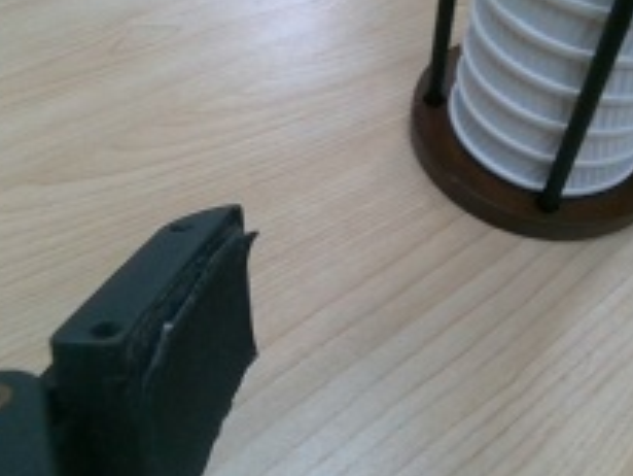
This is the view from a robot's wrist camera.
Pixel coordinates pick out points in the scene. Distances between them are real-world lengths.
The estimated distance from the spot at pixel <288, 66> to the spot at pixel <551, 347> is 16.1 centimetres.
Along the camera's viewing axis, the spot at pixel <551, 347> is 21.0 centimetres out.
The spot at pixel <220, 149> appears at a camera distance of 26.0 centimetres.
